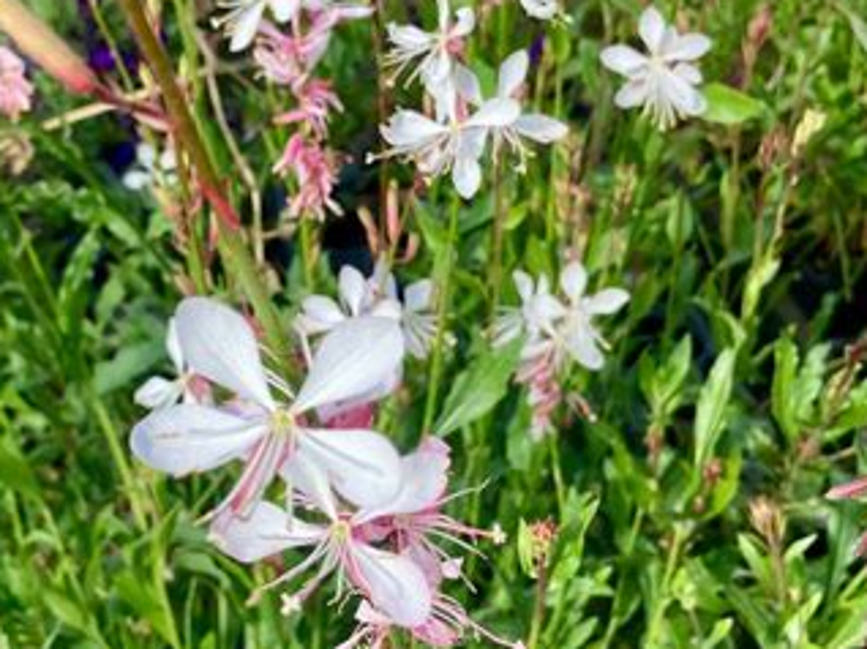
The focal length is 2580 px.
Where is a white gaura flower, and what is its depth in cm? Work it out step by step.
Position in the image: (276, 410)
Edges: (137, 424), (385, 394)
Apparent size = √((385 − 137)² + (424 − 394)²) = 250 px
Real size ≈ 2.7 cm
Depth = focal length × real size / apparent size = 2580 × 2.7 / 250 = 27.9 cm
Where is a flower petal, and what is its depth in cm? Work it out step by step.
Position in the image: (192, 437)
Edges: (132, 443), (265, 432)
Apparent size = √((265 − 132)² + (443 − 432)²) = 133 px
Real size ≈ 1.5 cm
Depth = focal length × real size / apparent size = 2580 × 1.5 / 133 = 29.1 cm
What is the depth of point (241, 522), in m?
0.295
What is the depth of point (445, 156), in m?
0.385
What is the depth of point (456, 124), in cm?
38.6
